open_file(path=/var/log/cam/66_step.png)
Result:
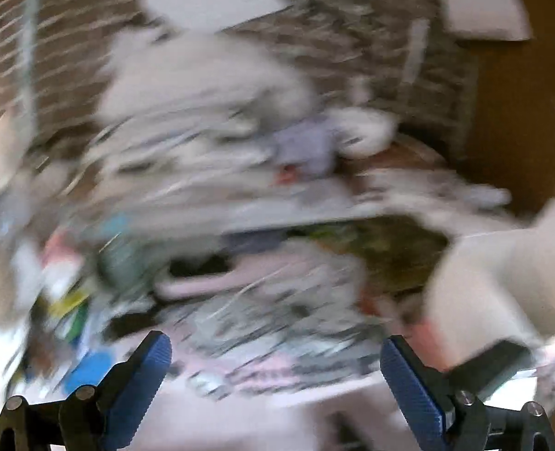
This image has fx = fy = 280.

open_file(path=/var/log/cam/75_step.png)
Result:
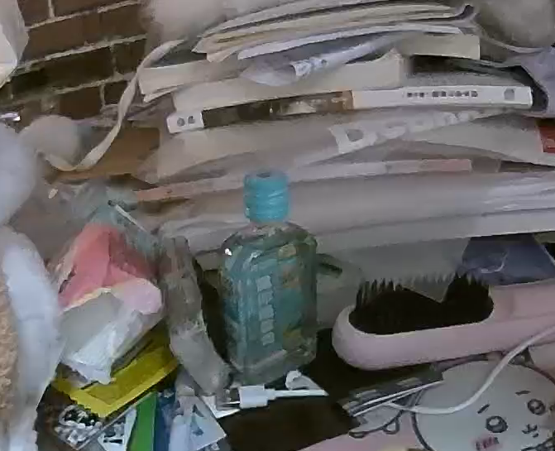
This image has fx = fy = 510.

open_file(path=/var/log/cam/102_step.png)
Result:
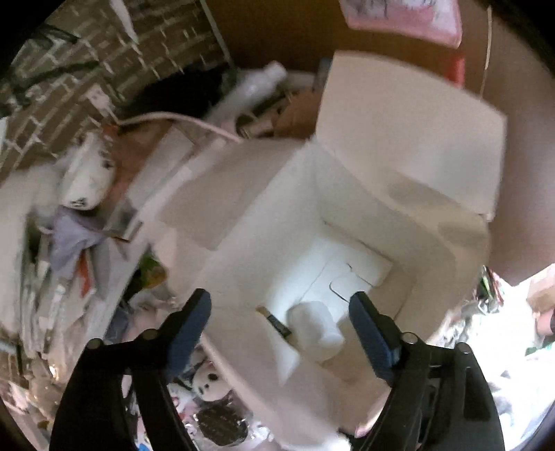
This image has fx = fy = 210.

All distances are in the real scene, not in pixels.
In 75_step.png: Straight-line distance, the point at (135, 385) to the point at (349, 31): 251 mm.
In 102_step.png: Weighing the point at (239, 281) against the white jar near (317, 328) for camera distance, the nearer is the point at (239, 281).
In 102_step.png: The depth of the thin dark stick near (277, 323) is 230 mm.
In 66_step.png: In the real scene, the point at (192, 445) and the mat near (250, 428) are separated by 52 mm, point to point.
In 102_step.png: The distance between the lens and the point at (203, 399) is 197 mm.
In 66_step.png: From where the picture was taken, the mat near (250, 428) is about 191 mm away.
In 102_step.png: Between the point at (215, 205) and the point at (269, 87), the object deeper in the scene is the point at (269, 87).
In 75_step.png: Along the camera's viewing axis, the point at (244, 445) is 230 mm out.
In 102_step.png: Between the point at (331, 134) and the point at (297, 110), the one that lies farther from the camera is the point at (297, 110).
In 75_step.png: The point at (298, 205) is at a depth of 312 mm.
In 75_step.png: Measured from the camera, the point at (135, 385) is 249 mm away.
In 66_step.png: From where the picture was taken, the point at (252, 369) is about 246 mm away.
